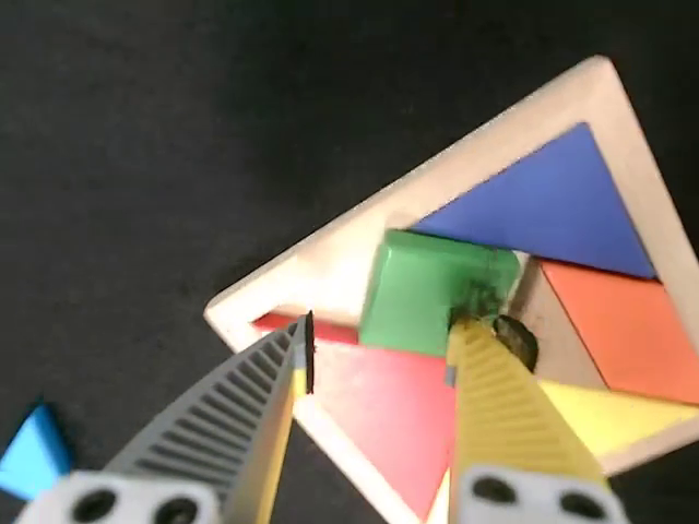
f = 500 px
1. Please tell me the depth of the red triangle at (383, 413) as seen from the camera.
Looks like 14.9 cm.
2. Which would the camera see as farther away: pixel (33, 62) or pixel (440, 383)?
pixel (440, 383)
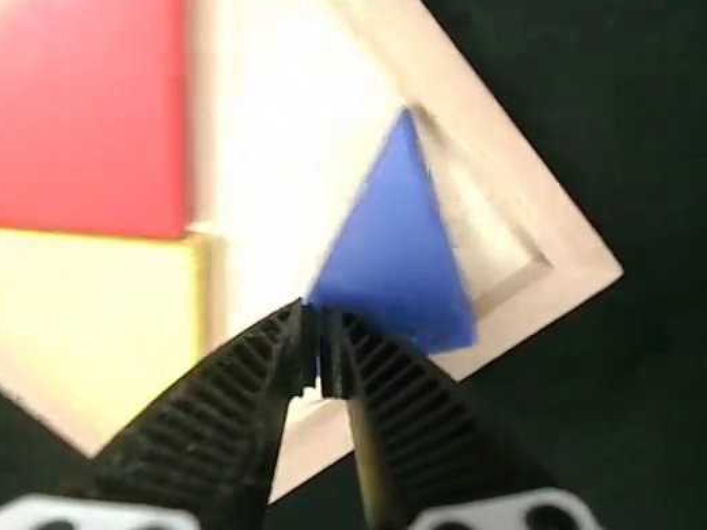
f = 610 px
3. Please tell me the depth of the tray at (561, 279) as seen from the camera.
Looks like 13.4 cm.
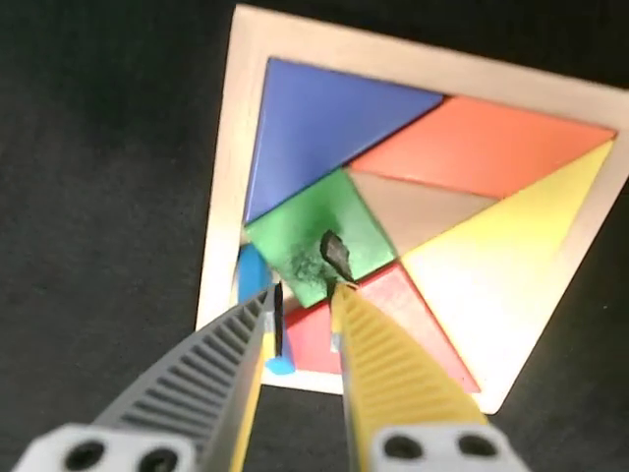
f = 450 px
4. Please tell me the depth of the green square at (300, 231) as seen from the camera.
Looks like 13.5 cm.
